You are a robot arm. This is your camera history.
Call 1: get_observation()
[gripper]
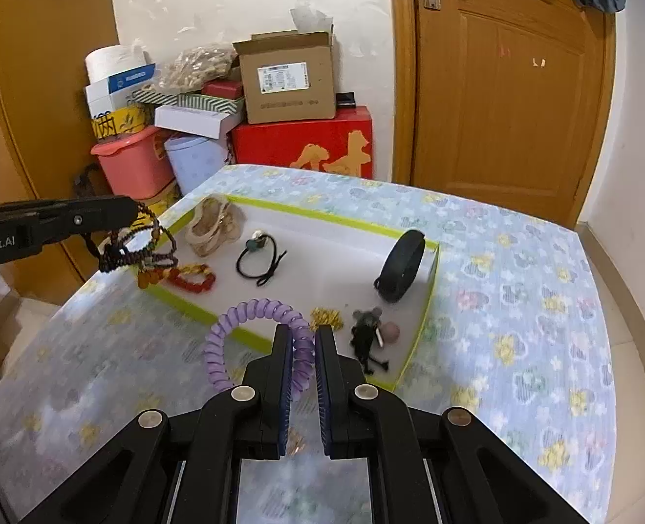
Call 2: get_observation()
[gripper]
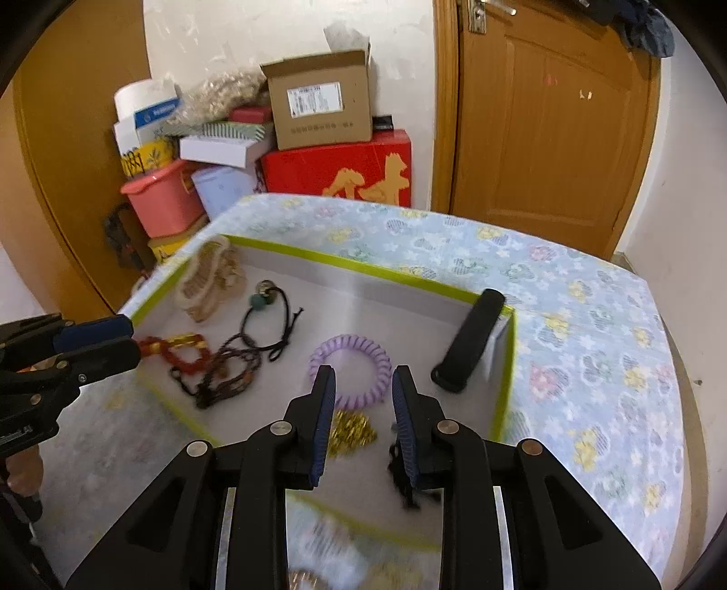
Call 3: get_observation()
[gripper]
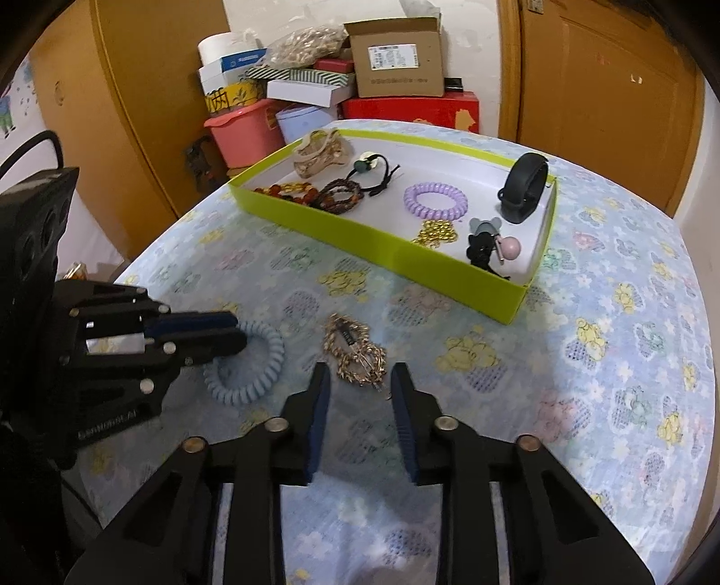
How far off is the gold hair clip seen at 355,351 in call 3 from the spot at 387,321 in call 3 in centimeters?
About 2.5 cm.

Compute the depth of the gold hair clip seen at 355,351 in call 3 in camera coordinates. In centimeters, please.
About 14.5 cm.

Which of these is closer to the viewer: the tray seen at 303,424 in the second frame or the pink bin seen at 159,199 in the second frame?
The tray.

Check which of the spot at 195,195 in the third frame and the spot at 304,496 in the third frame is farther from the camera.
The spot at 195,195 in the third frame.

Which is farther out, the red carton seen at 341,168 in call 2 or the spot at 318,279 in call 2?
The red carton seen at 341,168 in call 2.

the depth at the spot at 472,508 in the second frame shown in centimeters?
About 4.6 cm.

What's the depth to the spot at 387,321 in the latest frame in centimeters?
About 15.4 cm.

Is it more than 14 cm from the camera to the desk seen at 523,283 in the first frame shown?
Yes.

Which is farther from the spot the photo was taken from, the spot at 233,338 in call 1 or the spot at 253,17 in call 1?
The spot at 253,17 in call 1.

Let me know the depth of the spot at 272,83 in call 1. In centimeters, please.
About 68.5 cm.

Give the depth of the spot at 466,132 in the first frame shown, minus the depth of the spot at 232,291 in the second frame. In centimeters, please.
62.0 cm.

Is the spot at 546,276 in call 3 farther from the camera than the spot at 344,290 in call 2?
No.

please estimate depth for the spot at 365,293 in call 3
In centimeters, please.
About 16.9 cm.

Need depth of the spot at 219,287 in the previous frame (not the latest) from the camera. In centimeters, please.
About 20.8 cm.

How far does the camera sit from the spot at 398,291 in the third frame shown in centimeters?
About 16.6 cm.

